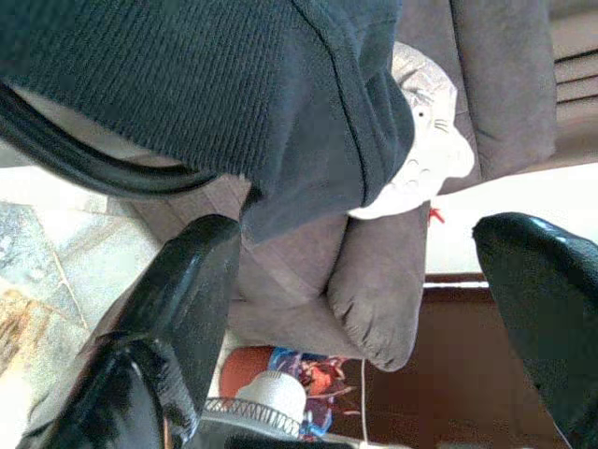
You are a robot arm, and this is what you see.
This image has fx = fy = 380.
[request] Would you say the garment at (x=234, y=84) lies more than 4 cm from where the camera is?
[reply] Yes
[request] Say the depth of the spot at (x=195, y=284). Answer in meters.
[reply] I'd estimate 0.069 m.
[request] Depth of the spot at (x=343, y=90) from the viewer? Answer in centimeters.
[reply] Around 12.2 cm.
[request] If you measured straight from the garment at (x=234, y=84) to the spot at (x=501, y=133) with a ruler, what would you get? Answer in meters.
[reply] It's about 1.082 m.
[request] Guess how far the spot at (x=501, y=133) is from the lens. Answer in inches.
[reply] It's about 39.4 in away.
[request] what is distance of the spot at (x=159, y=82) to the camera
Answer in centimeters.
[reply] About 8.2 cm.
